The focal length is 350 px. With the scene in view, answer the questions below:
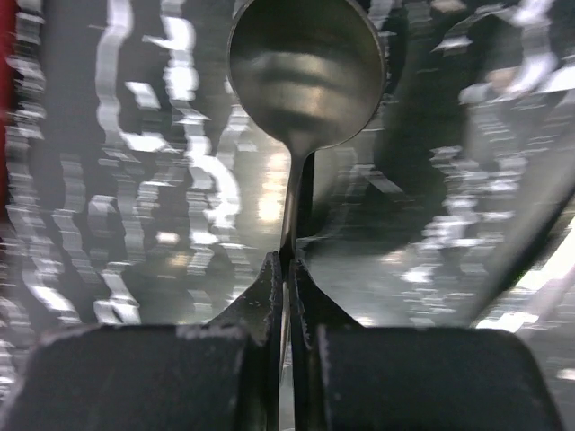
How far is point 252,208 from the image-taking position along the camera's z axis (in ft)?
0.49

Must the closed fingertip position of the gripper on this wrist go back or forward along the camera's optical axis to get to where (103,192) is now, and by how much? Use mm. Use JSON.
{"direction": "forward", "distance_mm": 23}

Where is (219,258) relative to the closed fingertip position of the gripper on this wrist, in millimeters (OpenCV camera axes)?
(-33, -1, 20)

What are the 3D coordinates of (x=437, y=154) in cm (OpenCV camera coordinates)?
(5.0, -2.2, 11.9)

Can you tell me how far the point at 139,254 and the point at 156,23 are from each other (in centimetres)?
11.1

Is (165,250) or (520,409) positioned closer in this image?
(520,409)

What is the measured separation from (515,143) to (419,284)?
0.06 m

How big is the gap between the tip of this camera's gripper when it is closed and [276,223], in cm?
1.8

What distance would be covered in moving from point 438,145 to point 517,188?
30 millimetres

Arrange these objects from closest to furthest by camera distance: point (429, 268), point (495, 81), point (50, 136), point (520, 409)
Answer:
point (520, 409), point (495, 81), point (429, 268), point (50, 136)

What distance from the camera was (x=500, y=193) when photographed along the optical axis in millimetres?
118

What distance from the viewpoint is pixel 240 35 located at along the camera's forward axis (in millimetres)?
116

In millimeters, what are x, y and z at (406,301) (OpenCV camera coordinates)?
(49, 35, 149)

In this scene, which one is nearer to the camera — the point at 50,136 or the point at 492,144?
the point at 492,144

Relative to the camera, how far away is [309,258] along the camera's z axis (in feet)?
0.50

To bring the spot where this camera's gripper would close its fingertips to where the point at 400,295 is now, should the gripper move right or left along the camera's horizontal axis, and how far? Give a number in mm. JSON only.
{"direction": "right", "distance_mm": 48}

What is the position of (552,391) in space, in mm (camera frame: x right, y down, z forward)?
(111, 74, 148)

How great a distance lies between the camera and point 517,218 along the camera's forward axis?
0.12 meters

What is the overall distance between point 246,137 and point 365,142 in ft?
0.15

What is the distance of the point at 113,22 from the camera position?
131 millimetres

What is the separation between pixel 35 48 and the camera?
0.480ft

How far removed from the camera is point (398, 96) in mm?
114

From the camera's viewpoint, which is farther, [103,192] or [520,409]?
[103,192]

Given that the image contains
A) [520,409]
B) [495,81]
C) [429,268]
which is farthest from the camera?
[429,268]

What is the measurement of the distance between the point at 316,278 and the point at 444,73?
95 mm

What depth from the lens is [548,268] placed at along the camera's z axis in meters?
0.12

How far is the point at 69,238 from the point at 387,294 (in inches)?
6.83
